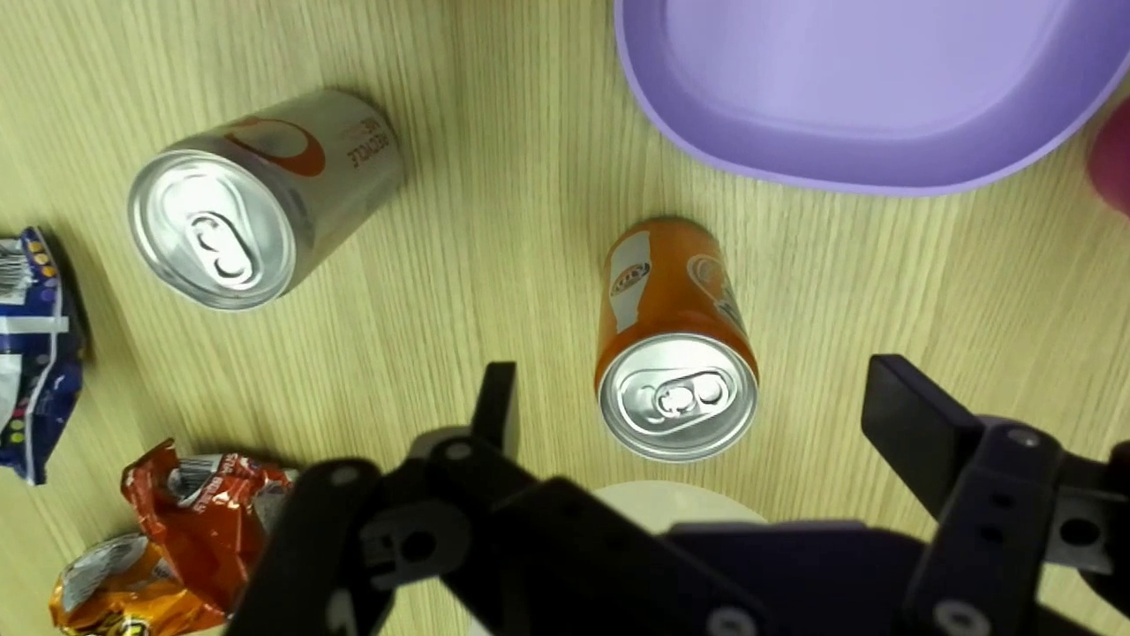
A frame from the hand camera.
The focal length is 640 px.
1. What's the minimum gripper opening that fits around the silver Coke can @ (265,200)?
5.4 cm
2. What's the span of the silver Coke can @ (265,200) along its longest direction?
11.2 cm
